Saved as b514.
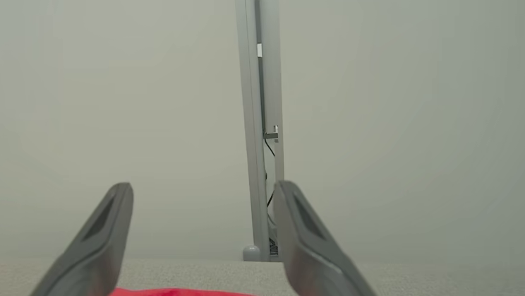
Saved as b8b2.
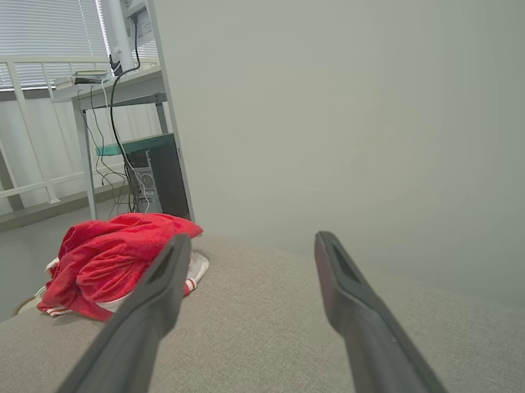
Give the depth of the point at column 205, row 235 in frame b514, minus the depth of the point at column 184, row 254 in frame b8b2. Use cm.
63.6
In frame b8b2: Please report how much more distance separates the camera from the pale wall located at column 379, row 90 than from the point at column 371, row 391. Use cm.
50.7
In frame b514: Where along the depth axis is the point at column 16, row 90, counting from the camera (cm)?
64.5
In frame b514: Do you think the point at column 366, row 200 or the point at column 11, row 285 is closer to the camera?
point at column 11, row 285
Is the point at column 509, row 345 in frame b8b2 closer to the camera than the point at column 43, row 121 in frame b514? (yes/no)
Yes.
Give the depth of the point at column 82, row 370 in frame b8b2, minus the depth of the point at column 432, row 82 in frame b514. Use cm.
-59.0
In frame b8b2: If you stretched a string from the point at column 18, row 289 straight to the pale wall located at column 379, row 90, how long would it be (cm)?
145.7
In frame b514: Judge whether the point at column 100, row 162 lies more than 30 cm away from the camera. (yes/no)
Yes.
